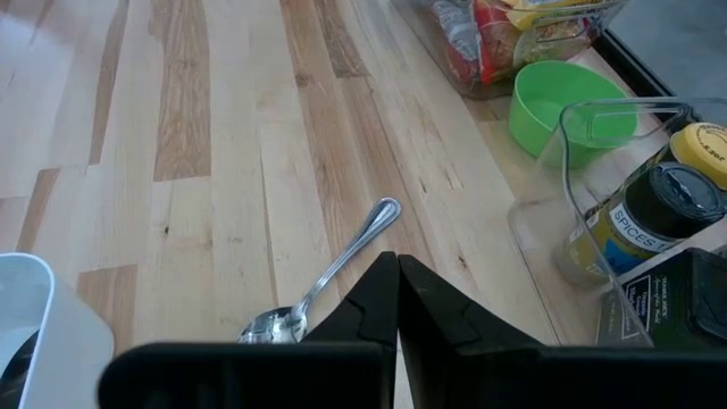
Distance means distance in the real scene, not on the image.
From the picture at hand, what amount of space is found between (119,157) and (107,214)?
0.058 metres

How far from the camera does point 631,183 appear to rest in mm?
234

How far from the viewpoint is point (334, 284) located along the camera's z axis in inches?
10.81

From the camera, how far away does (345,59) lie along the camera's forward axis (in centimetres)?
42.6

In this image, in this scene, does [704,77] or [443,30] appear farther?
[704,77]

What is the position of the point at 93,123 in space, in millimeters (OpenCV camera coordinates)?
(-248, -78, 335)

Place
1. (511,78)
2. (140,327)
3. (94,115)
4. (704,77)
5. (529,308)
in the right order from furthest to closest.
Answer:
(704,77) → (511,78) → (94,115) → (529,308) → (140,327)

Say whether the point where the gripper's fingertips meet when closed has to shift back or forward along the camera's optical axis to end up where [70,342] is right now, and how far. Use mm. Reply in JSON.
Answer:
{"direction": "forward", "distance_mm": 74}

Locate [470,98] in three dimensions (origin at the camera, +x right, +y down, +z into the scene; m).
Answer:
(0.118, -0.122, 0.410)

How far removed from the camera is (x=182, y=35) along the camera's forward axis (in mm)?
419

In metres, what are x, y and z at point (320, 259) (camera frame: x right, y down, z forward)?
(-0.034, 0.040, 0.284)

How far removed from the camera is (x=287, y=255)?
28.4 cm

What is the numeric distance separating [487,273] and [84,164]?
1.137ft

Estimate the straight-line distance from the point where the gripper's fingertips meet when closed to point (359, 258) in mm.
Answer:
181

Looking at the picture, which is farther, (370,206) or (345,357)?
(370,206)

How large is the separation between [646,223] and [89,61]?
509 mm

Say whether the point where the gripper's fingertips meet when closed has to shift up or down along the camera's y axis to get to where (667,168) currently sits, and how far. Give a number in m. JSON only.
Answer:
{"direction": "up", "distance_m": 0.042}

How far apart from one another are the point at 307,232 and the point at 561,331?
8.15 inches

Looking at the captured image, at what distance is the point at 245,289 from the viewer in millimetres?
265

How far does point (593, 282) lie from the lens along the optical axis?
276 millimetres

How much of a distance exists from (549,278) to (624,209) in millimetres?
85

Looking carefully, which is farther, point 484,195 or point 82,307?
point 484,195

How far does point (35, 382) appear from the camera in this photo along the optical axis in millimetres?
156

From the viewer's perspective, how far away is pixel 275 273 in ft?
0.900

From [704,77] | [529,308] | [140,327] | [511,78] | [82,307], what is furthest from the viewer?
[704,77]

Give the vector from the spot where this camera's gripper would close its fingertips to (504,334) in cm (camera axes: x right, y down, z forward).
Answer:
(1.3, 0.3, -4.8)

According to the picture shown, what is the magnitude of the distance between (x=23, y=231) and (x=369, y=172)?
0.270 meters
